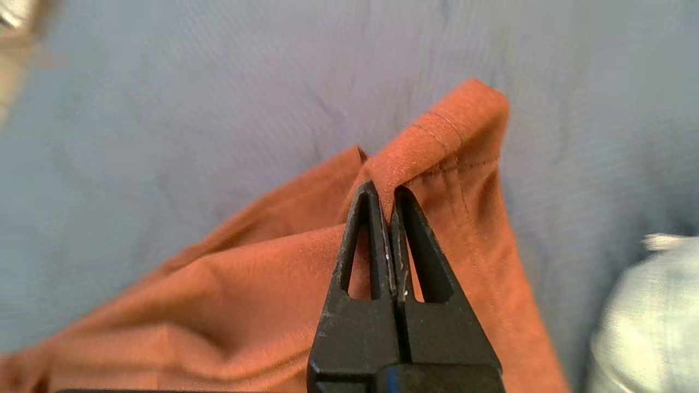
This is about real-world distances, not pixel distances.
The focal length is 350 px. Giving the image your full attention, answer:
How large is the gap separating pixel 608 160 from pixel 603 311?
110mm

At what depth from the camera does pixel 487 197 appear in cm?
21.8

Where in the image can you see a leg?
[437, 142]

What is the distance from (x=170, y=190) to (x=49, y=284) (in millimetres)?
138

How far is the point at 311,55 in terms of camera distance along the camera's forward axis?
0.30 metres

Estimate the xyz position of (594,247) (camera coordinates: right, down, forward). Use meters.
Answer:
(0.177, 0.036, 0.253)

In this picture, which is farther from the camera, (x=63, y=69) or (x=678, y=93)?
(x=63, y=69)

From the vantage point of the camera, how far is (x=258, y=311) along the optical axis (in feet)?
0.71

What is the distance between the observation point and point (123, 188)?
31.2 centimetres

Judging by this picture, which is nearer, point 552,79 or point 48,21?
point 552,79

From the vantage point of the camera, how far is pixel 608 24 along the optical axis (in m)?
0.26

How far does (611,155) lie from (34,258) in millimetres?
483

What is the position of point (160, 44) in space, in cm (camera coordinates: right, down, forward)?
(-18.2, -14.6, 33.2)

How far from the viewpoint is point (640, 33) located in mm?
252

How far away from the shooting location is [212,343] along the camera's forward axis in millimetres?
222

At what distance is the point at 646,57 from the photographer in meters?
0.25

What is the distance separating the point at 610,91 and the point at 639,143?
4.1 cm
